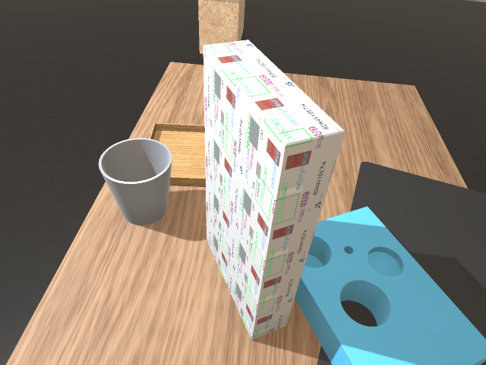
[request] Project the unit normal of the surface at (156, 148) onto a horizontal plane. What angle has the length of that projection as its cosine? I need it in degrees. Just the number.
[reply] 9
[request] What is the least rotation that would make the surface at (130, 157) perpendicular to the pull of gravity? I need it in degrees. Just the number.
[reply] 81
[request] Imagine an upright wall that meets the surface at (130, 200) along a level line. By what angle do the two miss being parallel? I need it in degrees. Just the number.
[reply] 9
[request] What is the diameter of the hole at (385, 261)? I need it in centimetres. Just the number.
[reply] 3.8
